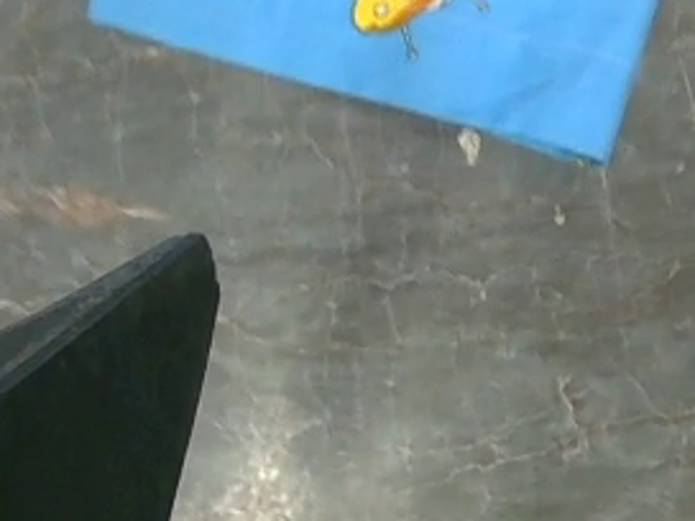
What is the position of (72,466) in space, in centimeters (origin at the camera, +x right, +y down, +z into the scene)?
(-2.7, 2.0, 11.1)

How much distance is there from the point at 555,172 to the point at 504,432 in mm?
77

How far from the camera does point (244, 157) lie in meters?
0.302

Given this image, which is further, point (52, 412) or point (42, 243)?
point (42, 243)

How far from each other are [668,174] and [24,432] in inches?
9.18

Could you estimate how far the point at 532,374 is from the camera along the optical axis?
11.48 inches

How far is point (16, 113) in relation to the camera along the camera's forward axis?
307 mm

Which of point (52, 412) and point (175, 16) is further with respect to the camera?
point (175, 16)

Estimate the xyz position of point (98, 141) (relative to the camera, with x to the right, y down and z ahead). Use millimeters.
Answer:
(-72, -35, 305)

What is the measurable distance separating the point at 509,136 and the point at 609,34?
4.3 centimetres

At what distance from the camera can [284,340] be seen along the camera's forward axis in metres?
0.297

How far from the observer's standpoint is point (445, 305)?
0.967 feet

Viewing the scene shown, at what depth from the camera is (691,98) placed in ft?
0.964

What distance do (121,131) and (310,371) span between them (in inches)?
3.53

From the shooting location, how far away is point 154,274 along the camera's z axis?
0.133 m

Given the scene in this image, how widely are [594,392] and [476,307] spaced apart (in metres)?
0.042

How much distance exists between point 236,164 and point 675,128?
0.133 metres

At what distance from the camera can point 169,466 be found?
14.0 cm

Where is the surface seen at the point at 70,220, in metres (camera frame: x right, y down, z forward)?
(-0.078, -0.012, 0.304)

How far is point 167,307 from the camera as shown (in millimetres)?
136
